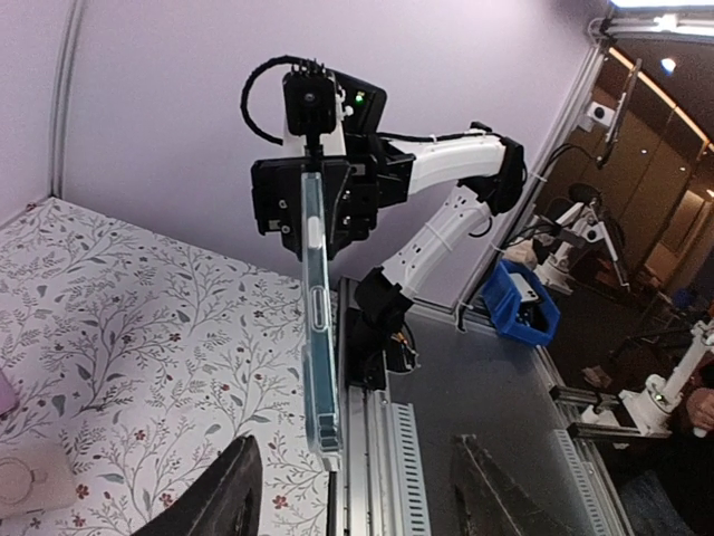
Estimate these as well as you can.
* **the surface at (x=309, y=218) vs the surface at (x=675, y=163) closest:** The surface at (x=309, y=218).
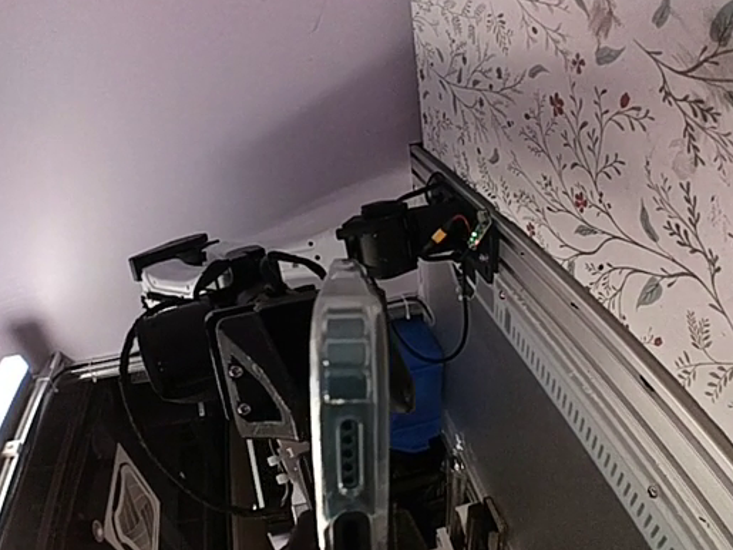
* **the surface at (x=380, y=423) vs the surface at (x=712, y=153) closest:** The surface at (x=380, y=423).
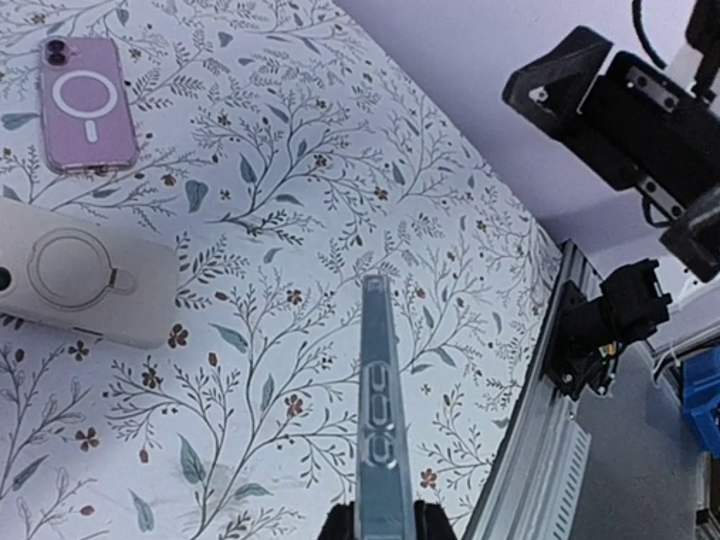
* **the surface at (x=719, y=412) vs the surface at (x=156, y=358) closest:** The surface at (x=156, y=358).
